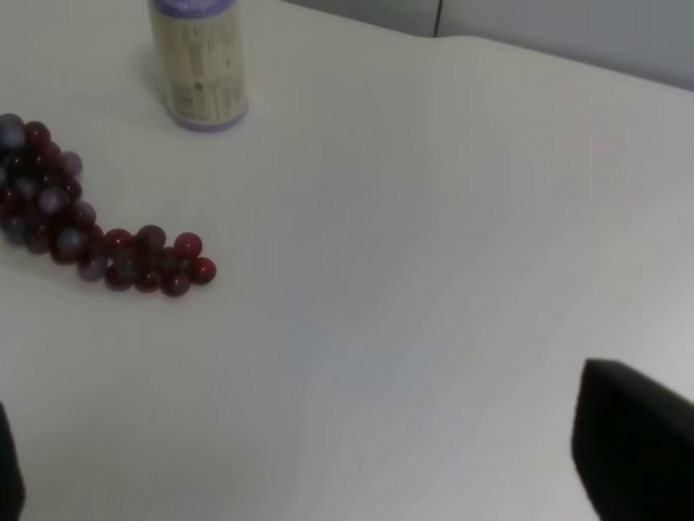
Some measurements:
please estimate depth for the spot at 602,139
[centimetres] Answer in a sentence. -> The depth of the spot at 602,139 is 52.3 centimetres.
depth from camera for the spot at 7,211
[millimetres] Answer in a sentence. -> From the viewpoint of this photo, the spot at 7,211 is 378 millimetres away.
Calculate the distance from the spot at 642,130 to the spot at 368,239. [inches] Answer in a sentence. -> Measured point to point, the spot at 642,130 and the spot at 368,239 are 9.8 inches apart.
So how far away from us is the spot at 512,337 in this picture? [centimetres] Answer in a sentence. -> The depth of the spot at 512,337 is 41.3 centimetres.
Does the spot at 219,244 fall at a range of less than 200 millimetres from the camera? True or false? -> False.
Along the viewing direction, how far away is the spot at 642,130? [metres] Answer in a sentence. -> In this image, the depth of the spot at 642,130 is roughly 0.531 metres.
